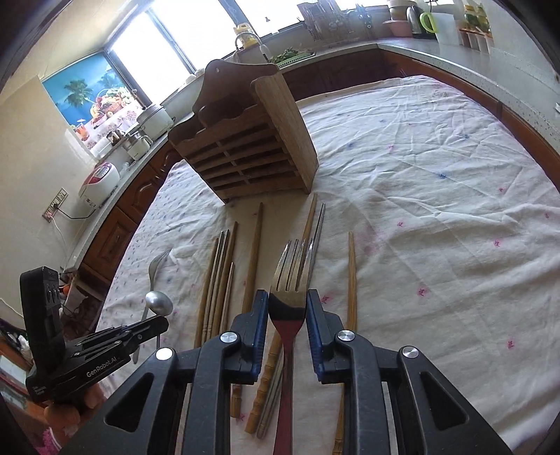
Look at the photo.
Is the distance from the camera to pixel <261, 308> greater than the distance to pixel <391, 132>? no
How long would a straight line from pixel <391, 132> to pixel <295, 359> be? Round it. 0.29 metres
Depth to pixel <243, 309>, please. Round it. 0.19 metres
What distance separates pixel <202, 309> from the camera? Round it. 0.20 metres
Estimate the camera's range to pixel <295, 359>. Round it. 0.14 metres
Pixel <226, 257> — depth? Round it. 0.23 metres
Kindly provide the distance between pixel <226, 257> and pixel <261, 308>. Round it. 0.14 metres
